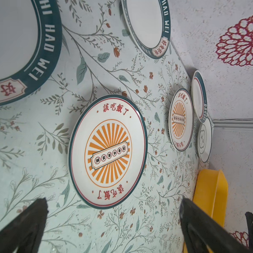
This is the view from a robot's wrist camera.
> Relative to my gripper, is the teal-rimmed plate located at 44,55 on the left or the right? Reply in plain English.
The answer is left.
> Is the sunburst plate located at 108,151 less than 40 cm from where the fingers end? Return a boolean.
True
> Along the approach axis only, how far from the fingertips to the teal-rimmed plate located at 44,55? Reply in plain English.
Close to 12.6 cm.
> vertical gripper-frame offset to the teal-rimmed plate located at 44,55? Reply in plain English.
8.3 cm up in the tool frame.
